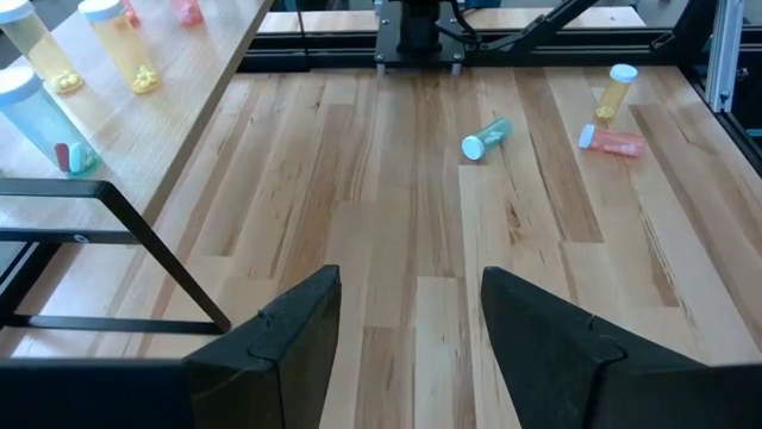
Prompt: How far is the black frame rail at 45,240 from my fingertips, in centimetres?
Response: 22.8 cm

Prompt: How far must the fingertips go to be at the yellow bottle at 623,73, in centimetres?
Response: 43.6 cm

